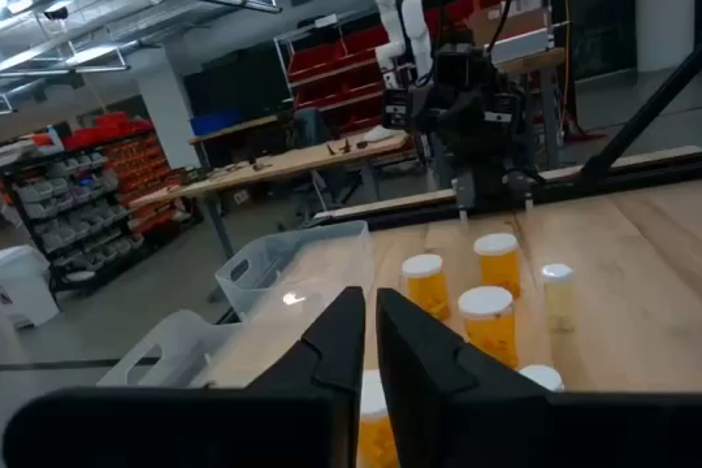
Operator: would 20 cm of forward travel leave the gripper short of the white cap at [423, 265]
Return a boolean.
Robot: true
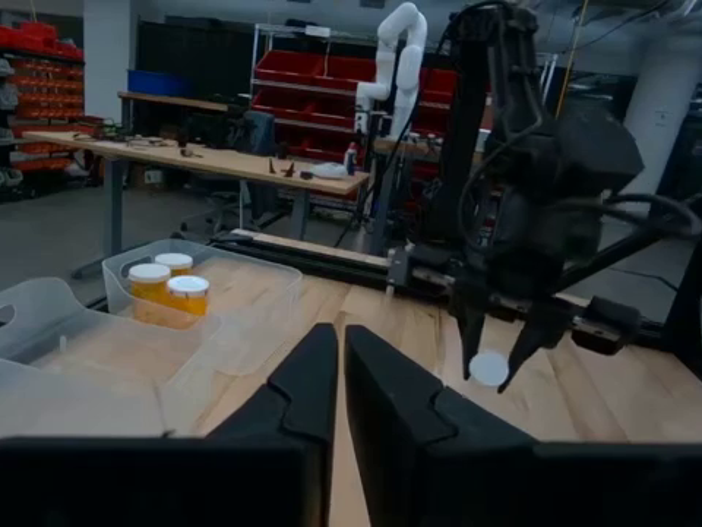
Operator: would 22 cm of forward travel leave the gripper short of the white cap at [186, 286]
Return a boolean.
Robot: true
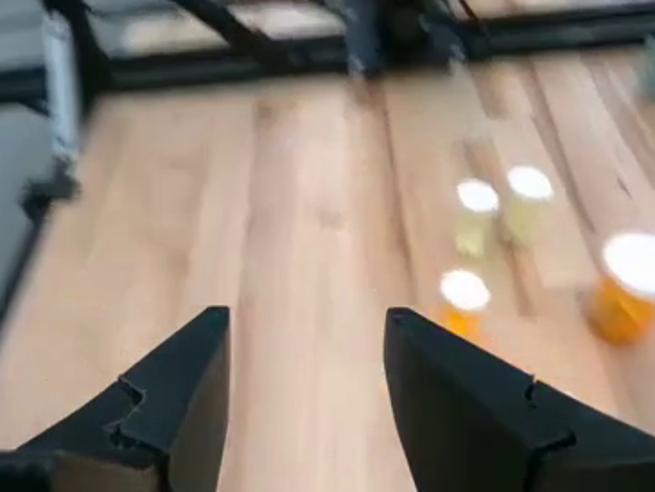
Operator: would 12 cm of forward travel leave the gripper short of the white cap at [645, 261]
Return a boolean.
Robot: true
